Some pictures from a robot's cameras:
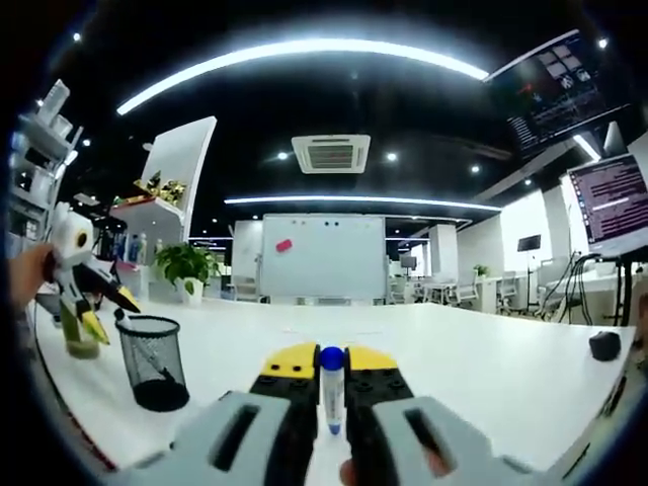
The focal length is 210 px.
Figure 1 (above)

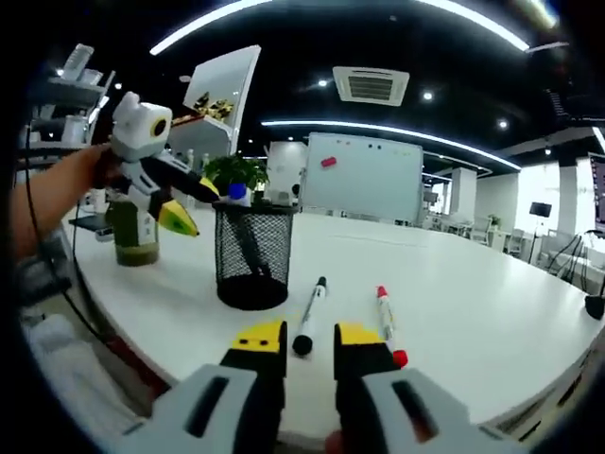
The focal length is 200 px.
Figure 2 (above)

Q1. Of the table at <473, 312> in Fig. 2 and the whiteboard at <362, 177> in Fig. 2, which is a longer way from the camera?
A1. The whiteboard.

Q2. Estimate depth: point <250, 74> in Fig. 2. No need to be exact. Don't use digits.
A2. One hundred thirteen centimetres.

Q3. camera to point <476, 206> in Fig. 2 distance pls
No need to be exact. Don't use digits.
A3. Four hundred ninety-three centimetres.

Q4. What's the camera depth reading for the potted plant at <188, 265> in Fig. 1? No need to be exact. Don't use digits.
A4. Eighty-two centimetres.

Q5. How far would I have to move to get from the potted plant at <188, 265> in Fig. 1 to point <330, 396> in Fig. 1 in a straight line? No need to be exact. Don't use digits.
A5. Ninety-eight centimetres.

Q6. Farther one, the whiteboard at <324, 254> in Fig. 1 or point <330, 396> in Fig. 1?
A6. The whiteboard at <324, 254> in Fig. 1.

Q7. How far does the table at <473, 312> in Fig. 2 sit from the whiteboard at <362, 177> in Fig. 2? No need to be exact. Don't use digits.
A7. One hundred thirty-three centimetres.

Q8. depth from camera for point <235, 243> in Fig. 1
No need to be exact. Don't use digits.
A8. Five hundred thirteen centimetres.

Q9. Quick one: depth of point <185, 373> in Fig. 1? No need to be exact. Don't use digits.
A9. Twenty-two centimetres.

